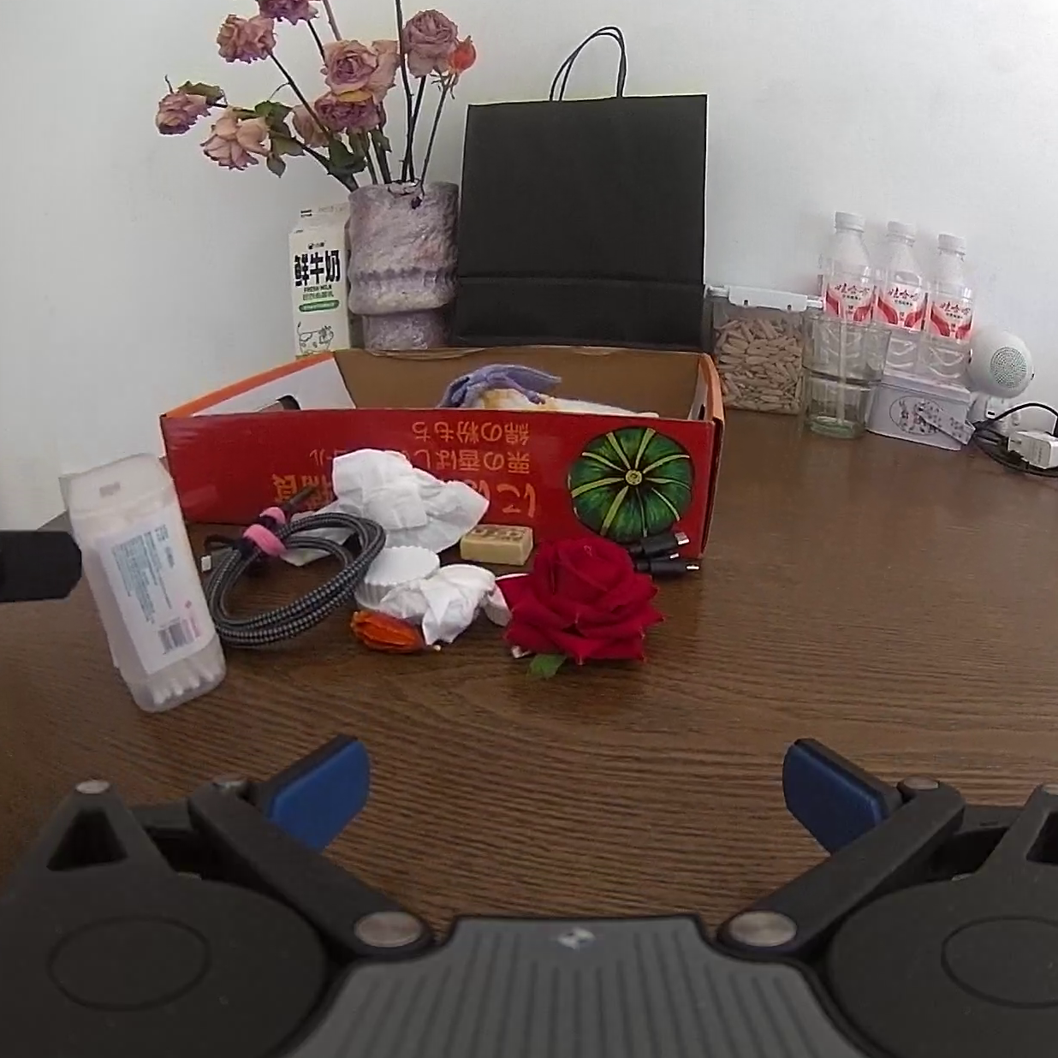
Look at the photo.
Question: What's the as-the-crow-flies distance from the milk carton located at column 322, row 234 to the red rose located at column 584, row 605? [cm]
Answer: 64.6

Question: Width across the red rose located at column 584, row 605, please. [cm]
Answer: 5.3

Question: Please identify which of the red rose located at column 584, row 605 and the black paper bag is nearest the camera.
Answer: red rose

